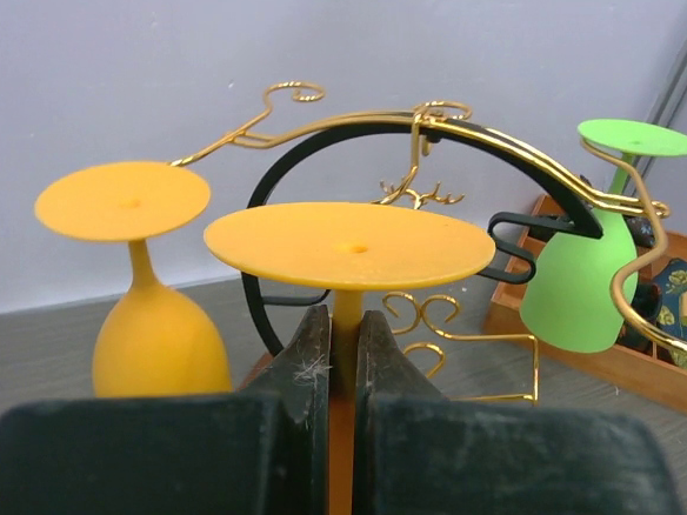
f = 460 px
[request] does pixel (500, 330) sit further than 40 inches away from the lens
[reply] No
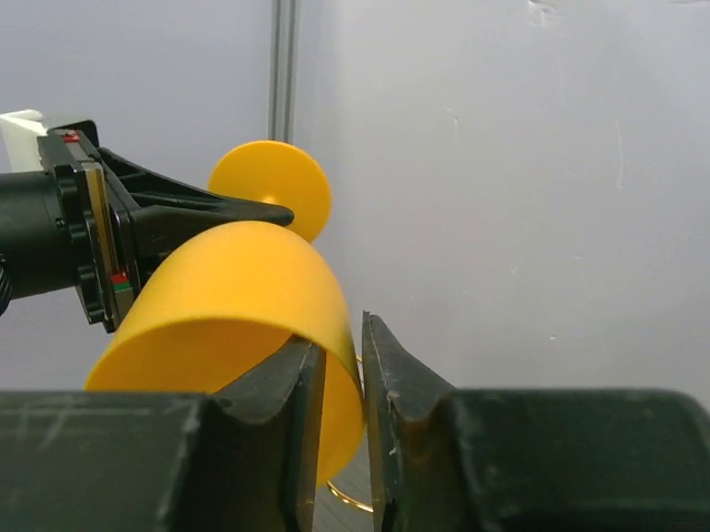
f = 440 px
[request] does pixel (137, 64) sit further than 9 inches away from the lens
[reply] Yes
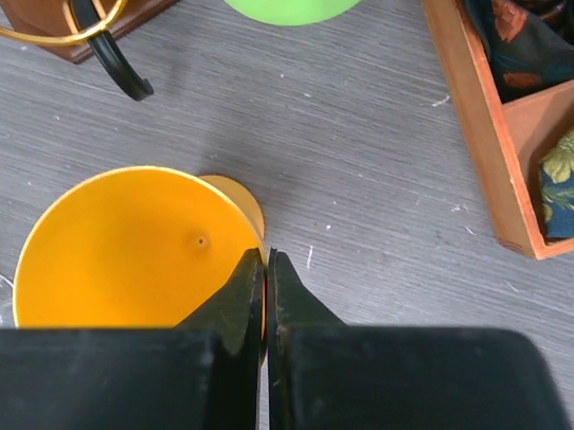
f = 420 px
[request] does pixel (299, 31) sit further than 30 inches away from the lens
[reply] No
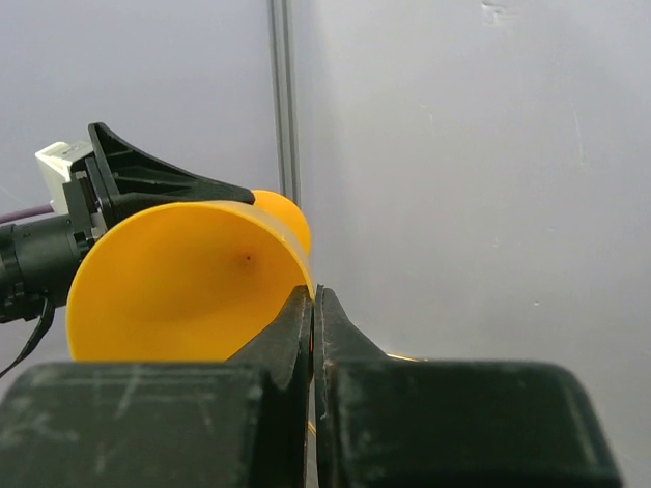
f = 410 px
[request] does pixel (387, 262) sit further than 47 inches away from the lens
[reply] No
